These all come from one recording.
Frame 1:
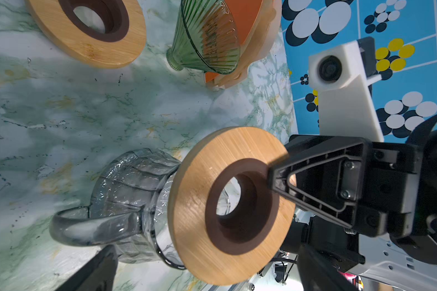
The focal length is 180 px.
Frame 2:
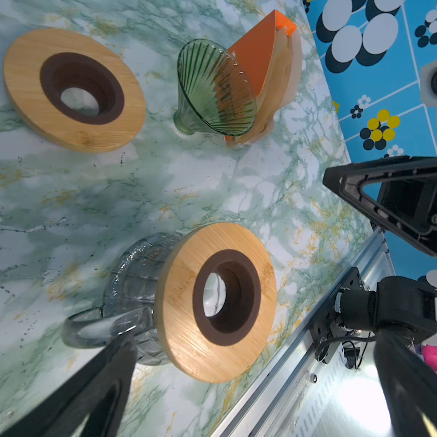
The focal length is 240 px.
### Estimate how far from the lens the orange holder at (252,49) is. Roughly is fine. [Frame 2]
Approximately 0.30 m.

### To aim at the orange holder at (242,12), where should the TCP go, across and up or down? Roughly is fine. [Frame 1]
Right: 0.05 m, up: 0.13 m.

